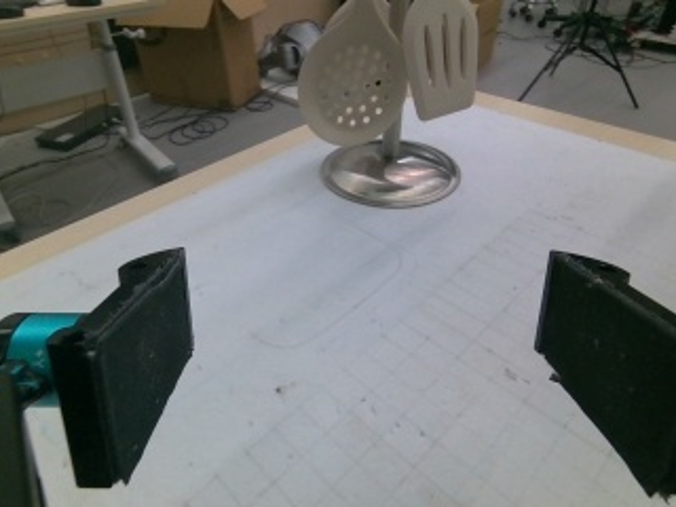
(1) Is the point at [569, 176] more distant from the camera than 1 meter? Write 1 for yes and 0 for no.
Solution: 0
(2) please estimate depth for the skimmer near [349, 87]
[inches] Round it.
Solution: Around 15 inches.
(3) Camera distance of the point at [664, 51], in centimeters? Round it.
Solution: I'd say 297 centimeters.
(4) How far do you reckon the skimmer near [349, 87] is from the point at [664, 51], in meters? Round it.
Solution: Around 3.49 meters.
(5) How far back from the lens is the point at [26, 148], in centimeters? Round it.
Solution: It's roughly 198 centimeters from the lens.
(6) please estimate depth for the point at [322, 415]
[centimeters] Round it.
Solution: Roughly 27 centimeters.
